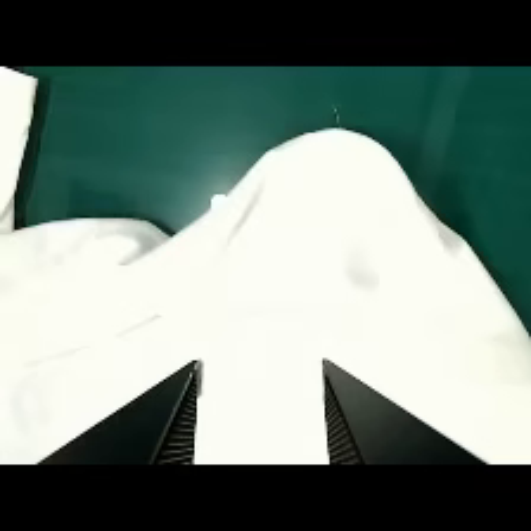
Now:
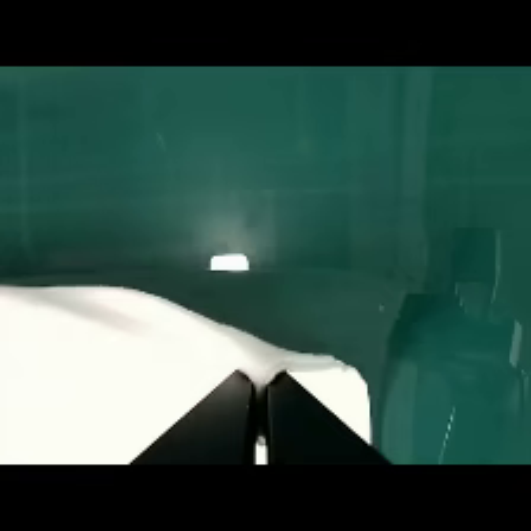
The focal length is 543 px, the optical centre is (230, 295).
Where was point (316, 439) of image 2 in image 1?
on the gripper
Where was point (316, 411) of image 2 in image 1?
on the gripper
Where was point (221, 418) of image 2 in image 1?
on the gripper
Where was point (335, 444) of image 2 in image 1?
on the gripper
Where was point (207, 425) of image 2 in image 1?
on the gripper
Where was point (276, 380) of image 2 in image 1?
on the gripper
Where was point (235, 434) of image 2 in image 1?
on the gripper
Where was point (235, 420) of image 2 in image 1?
on the gripper
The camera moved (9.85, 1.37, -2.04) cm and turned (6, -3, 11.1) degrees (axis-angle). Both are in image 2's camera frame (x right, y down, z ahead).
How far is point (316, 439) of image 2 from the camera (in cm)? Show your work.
In image 1: it moves with the camera, so can't triangulate
Estimated depth ≈ 11.4 cm
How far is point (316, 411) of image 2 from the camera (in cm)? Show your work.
In image 1: it moves with the camera, so can't triangulate
Estimated depth ≈ 12.9 cm
